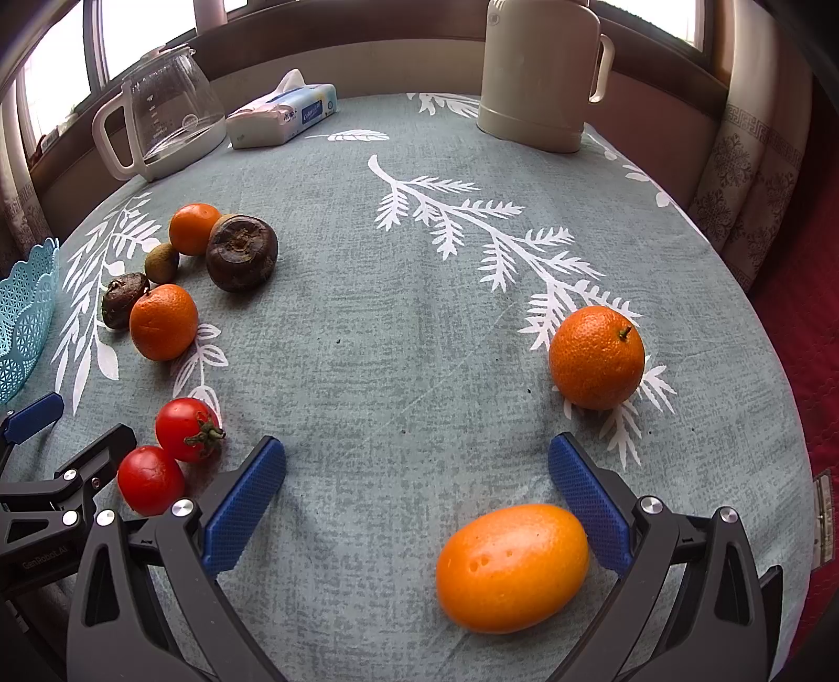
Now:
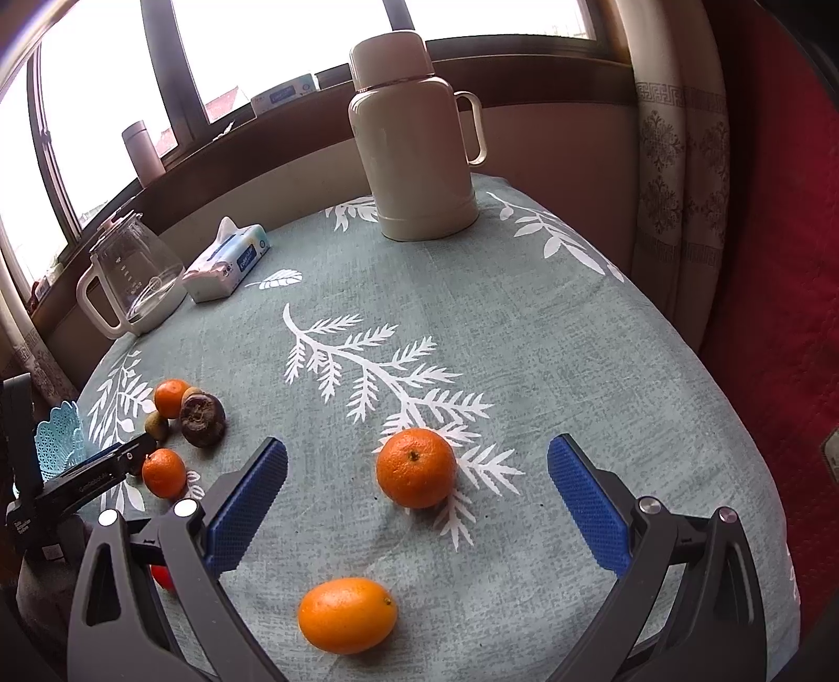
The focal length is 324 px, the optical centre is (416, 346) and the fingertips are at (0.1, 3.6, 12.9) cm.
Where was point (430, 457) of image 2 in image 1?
[637, 342]
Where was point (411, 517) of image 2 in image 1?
[574, 422]
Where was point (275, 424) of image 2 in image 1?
[362, 273]
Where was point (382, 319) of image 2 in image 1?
[504, 196]
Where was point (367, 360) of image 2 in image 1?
[495, 229]
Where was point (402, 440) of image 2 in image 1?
[601, 315]
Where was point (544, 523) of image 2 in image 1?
[695, 448]
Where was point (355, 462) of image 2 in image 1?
[498, 339]
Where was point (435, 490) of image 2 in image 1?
[634, 383]
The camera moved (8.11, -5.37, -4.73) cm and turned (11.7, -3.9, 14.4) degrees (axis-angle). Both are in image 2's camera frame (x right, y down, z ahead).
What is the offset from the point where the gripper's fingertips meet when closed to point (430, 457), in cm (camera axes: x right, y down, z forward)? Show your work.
Match in image 1: (637, 342)
Lens distortion: too large to triangulate
Depth ≈ 14.2 cm
Right of the camera ≈ 0.6 cm
Down from the camera ≈ 5.1 cm
Offset = (right, down, depth) - fingertips = (0.6, 5.1, 14.2) - (0.1, 3.6, 12.9) = (0.5, 1.5, 1.3) cm
Would the fingertips close on that exact spot? maybe
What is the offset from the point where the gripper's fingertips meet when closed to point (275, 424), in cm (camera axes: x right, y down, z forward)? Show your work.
Match in image 1: (362, 273)
Lens distortion: too large to triangulate
Depth ≈ 21.4 cm
Right of the camera ≈ -10.2 cm
Down from the camera ≈ 5.6 cm
Offset = (right, down, depth) - fingertips = (-10.2, 5.6, 21.4) - (0.1, 3.6, 12.9) = (-10.3, 2.0, 8.5) cm
Would the fingertips close on that exact spot? no
